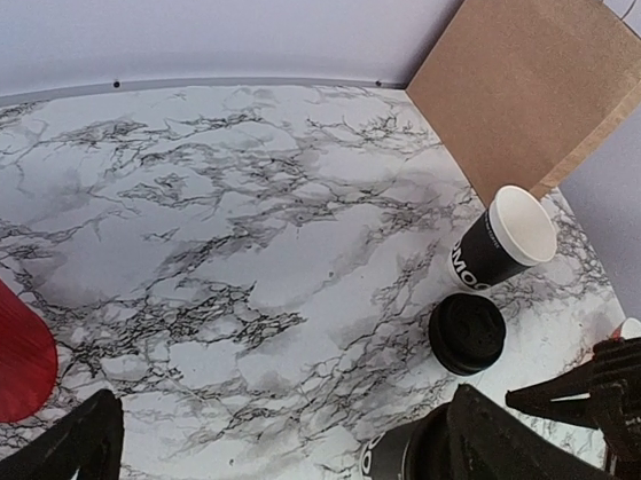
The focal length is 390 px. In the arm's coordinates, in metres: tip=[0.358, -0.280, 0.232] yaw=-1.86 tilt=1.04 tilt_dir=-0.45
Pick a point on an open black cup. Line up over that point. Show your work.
Open black cup: pixel (503, 240)
Going straight down, the gripper lands at: (212, 430)
Error right in the image ≈ 0.250 m
Error up in the image ≈ 0.152 m
Image right, in the arm's axes = (cos(yaw), sin(yaw)) = (cos(-1.86), sin(-1.86)) = (-0.285, -0.958)
Image up, in the arm's axes = (-sin(yaw), cos(yaw)) = (0.958, -0.285)
Move = error right × image right + error up × image up = 0.250 × (-0.285, -0.958) + 0.152 × (0.958, -0.285) = (0.074, -0.283) m
New position = tip + move = (0.358, -0.280) + (0.074, -0.283) = (0.432, -0.563) m
Distance to move = √(0.074² + (-0.283)²) = 0.293 m
Lined up already (within 0.02 m)? 0.293 ≥ 0.02, so no
